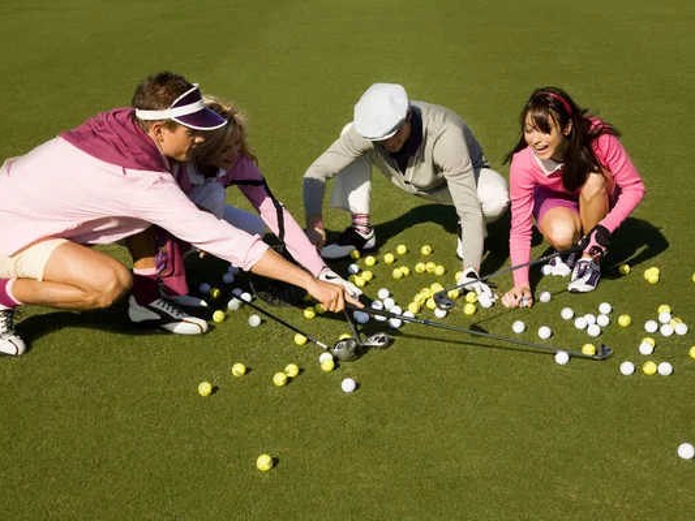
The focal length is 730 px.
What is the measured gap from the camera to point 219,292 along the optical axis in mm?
4934

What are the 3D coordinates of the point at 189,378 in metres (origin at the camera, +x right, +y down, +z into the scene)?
(-0.88, 0.66, 4.11)

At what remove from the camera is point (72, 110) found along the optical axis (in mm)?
8213

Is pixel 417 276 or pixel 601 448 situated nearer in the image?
pixel 601 448

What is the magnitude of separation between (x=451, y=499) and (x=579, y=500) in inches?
22.3

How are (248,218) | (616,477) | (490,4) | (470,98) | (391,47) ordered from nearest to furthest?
(616,477) → (248,218) → (470,98) → (391,47) → (490,4)

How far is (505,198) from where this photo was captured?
195 inches

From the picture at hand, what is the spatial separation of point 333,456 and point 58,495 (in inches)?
50.1

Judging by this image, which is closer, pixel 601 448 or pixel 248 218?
pixel 601 448

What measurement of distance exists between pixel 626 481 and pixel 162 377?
2467mm

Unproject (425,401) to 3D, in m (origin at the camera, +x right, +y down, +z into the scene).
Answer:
(0.41, 0.75, 3.87)

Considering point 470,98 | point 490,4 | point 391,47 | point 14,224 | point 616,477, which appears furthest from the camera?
point 490,4

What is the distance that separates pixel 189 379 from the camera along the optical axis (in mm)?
4102

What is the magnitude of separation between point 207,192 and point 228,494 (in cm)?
189

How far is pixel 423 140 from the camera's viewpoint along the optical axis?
4717 millimetres

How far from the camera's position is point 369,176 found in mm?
5358

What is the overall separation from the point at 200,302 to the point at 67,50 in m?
7.23

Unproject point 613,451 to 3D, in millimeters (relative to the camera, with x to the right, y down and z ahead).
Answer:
(1276, 917, 3509)

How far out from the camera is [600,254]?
476 centimetres

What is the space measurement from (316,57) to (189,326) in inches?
253

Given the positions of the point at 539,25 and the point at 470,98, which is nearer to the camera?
the point at 470,98

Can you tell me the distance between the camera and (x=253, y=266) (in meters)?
3.82

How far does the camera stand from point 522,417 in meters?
3.73
